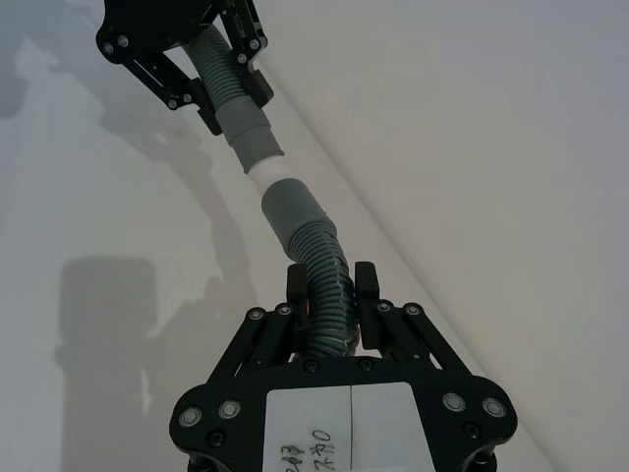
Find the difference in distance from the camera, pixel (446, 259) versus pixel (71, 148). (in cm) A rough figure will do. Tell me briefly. By about 17cm.
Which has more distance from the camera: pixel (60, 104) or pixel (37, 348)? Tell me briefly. Pixel (60, 104) sits farther back.
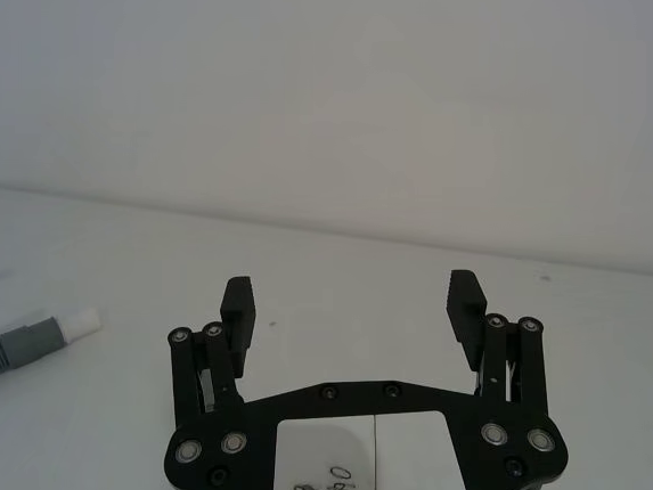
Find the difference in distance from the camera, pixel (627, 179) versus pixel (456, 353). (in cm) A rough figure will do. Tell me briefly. By about 6cm.
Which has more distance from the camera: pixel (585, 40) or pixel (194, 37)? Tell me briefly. Pixel (194, 37) sits farther back.
